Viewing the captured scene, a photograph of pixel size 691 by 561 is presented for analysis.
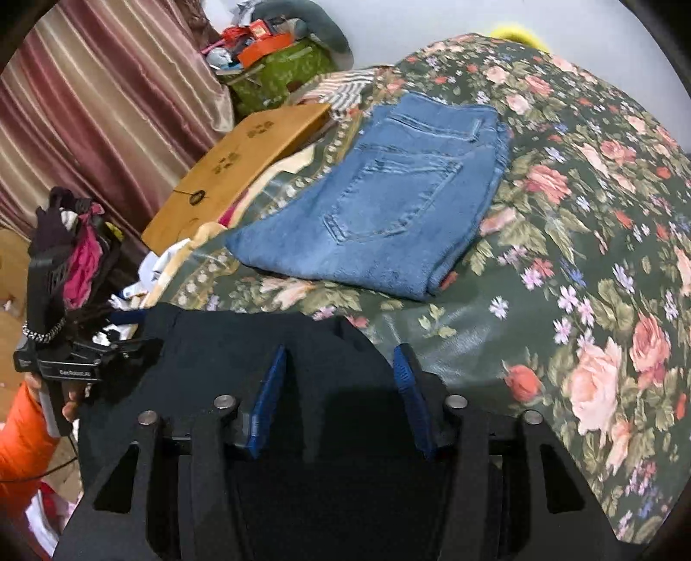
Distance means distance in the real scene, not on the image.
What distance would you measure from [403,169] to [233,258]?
21.7cm

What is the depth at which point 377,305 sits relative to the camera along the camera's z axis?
5.72 inches

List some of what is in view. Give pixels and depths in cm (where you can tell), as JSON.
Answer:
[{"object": "floral bedspread", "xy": [583, 259]}, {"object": "dark pants", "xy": [268, 341]}, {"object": "striped curtain", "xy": [108, 86]}, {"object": "brown cardboard box", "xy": [242, 173], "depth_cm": 47.9}, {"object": "orange sleeve", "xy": [22, 436]}, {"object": "green box", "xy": [281, 74], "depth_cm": 95.8}]

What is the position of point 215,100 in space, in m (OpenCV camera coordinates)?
(-0.699, -1.062, 1.123)

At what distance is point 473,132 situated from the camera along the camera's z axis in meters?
0.233

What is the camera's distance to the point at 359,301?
152 mm

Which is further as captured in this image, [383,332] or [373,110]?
[373,110]

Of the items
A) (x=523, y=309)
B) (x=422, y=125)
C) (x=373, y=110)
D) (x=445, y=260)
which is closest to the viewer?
(x=523, y=309)

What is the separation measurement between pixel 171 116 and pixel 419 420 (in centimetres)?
164.0

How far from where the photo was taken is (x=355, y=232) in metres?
0.220

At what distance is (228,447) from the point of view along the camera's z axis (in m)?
0.060

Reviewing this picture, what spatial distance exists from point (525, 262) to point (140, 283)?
0.862m

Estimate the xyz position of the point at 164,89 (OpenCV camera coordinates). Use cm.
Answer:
(-94.0, -107.5, 90.5)

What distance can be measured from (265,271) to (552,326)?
0.243m

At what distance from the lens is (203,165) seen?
59.7cm

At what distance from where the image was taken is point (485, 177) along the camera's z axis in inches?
7.36

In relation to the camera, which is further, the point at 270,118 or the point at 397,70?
the point at 270,118

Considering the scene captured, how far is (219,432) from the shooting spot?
2.43 inches
